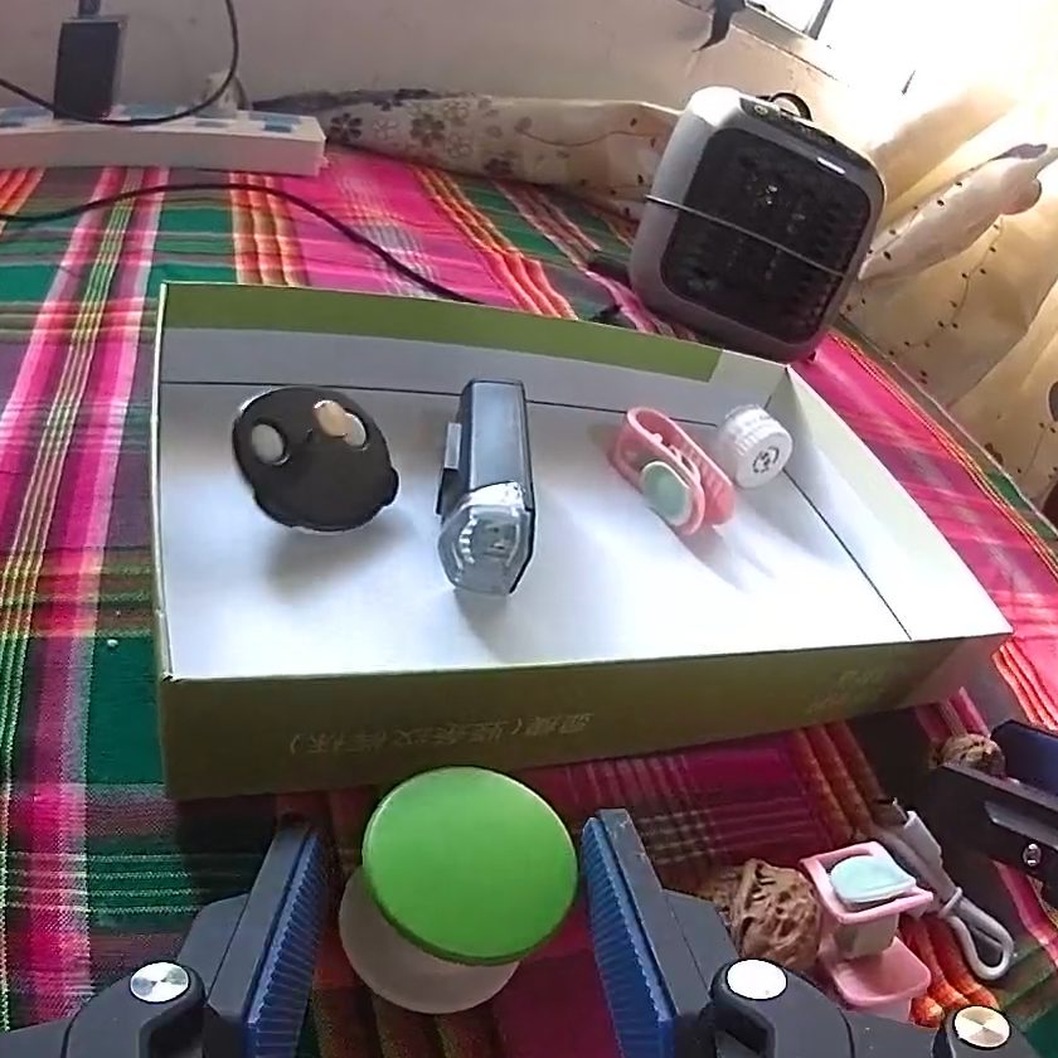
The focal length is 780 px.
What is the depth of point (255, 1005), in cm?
7.5
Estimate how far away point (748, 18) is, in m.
0.469
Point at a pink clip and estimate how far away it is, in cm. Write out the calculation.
Location: (653, 440)
Edges: (623, 420), (720, 523)
Span in pixels = sqrt((720 - 623)^2 + (523 - 420)^2) = 141 px
Physical span ≈ 4.6 cm
Distance from the camera = focal length * physical span / span in pixels = 780 * 4.6 / 141 = 25.4 cm
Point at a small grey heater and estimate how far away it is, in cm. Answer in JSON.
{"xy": [757, 218], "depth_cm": 32.7}
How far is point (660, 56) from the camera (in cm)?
49.0
